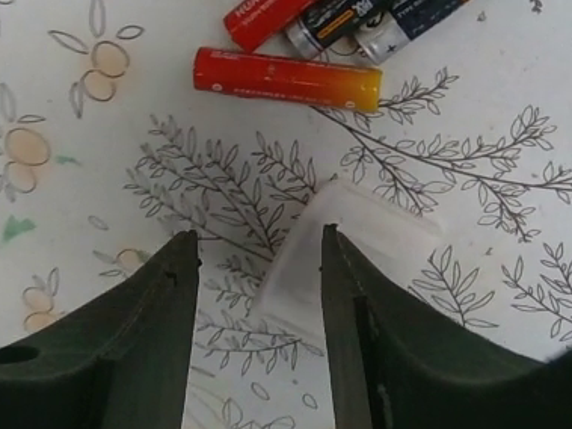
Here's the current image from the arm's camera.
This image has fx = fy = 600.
(1) How far must the jaws travel forward to reach the level of the red-orange battery near <231, 73>? Use inches. Just the number.
Solution: 0.9
